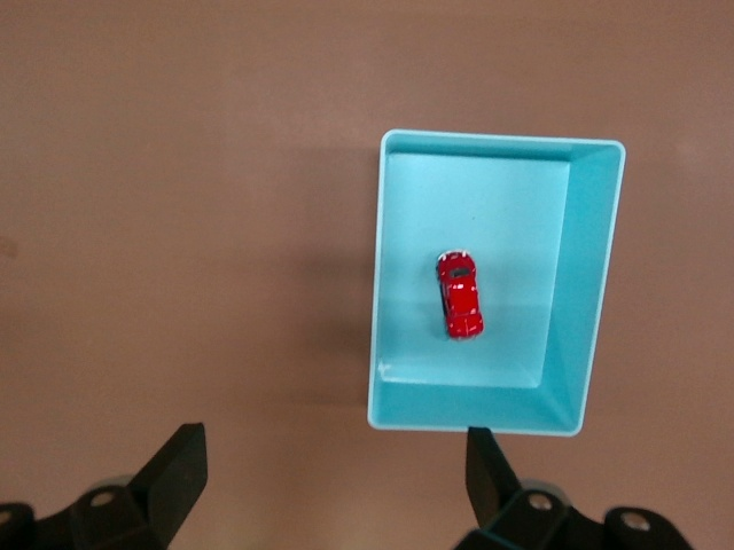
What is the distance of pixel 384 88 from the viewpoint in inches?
20.23

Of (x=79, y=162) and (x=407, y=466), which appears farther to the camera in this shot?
(x=407, y=466)

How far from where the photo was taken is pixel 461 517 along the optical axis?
62.8 centimetres

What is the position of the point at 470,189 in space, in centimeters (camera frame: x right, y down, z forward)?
(12.1, -10.5, 53.4)

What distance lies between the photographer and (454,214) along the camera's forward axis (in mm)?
541

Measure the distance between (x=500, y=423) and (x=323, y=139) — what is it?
389mm

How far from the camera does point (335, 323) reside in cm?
57.1

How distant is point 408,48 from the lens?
0.505 metres

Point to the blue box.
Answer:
(585, 288)

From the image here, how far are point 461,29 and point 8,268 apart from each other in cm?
62.9

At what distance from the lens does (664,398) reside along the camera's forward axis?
0.588 metres

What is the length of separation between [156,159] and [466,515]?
0.629 meters

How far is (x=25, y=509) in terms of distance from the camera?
0.132 meters

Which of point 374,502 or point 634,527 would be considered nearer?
point 634,527

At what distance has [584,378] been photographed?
48.8 cm

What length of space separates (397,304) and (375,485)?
265 mm

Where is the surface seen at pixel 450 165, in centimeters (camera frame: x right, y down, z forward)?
(9.6, -13.3, 52.9)

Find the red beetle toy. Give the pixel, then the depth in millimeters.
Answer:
[459,293], 519 millimeters
